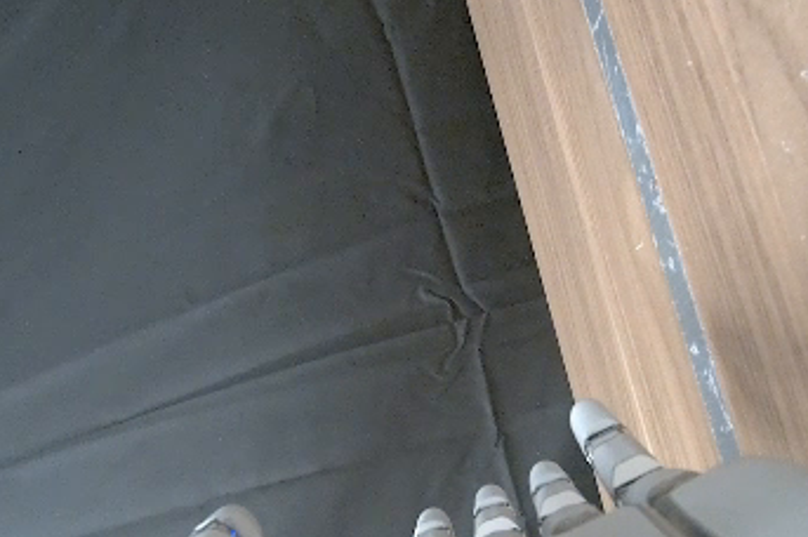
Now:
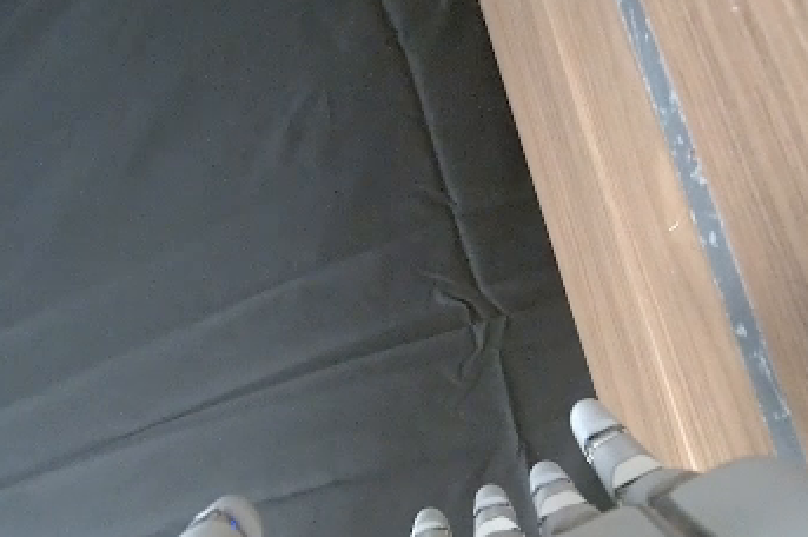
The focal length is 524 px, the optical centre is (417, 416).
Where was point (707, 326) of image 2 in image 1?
[667, 341]
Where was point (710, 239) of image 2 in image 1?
[669, 263]
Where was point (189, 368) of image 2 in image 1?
[176, 358]
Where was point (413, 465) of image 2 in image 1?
[396, 455]
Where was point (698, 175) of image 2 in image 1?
[659, 204]
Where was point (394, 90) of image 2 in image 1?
[380, 84]
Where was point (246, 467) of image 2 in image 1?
[233, 456]
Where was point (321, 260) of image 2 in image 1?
[307, 253]
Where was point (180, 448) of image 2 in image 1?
[168, 436]
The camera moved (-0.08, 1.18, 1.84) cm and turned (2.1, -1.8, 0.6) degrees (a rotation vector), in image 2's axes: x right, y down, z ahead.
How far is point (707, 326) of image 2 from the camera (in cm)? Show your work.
Match in image 1: (667, 341)
Lens distortion: small
With the camera's turn undone = (667, 341) rotated by (-2.1, 1.8, -0.6) degrees = (686, 357)
Shift in y = 357 - 326 = 31 px
Pixels from centre = 357 - 416 = -59 px
Depth = (focal length * move down - pixels from centre * move ahead) / shift = (524 * 1.18 - (-59) * 1.84) / 31 = (618.32 - (-108.56)) / 31 = 726.88 / 31 = 23.4 cm
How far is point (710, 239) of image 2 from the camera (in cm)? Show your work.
Match in image 1: (669, 263)
Lens distortion: small, but non-square pixels can throw off triangulation
Depth ~ 21.9 cm
